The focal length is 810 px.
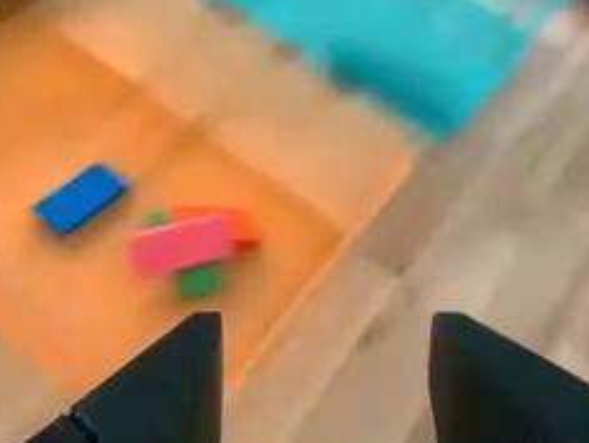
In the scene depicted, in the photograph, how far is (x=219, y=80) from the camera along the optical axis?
0.44 metres

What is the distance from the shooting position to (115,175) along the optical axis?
1.348ft

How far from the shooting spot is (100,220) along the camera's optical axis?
39.8cm

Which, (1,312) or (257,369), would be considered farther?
(257,369)

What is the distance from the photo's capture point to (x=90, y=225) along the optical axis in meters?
0.40

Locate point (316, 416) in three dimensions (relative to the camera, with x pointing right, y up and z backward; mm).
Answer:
(10, -89, -369)

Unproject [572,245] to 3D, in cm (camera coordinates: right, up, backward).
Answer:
(16.6, -1.4, -48.7)

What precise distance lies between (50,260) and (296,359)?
0.412 feet

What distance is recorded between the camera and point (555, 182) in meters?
0.52

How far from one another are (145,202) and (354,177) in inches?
4.30

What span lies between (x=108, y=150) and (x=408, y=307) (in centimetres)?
17.9

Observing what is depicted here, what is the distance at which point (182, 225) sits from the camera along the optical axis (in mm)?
385

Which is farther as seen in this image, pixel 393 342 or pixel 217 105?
pixel 217 105

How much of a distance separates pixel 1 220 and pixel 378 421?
0.20m

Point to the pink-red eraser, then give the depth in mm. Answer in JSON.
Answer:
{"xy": [187, 240], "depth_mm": 384}

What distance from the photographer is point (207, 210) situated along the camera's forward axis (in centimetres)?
41.5

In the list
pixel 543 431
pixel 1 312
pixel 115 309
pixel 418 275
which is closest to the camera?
pixel 543 431

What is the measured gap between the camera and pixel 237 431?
35.3cm
